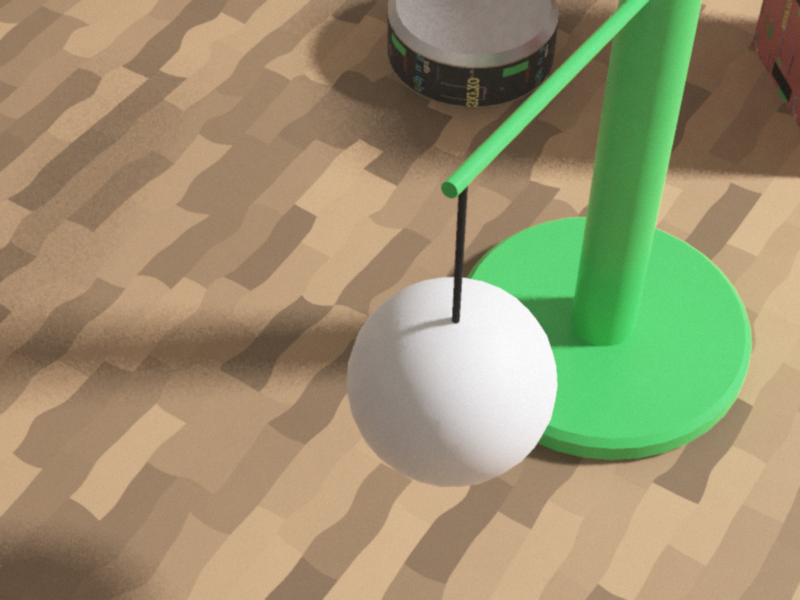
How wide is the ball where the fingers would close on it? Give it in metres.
about 0.065 m
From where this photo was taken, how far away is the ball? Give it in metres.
about 0.445 m
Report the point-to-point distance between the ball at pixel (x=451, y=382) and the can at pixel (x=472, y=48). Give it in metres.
about 0.312 m
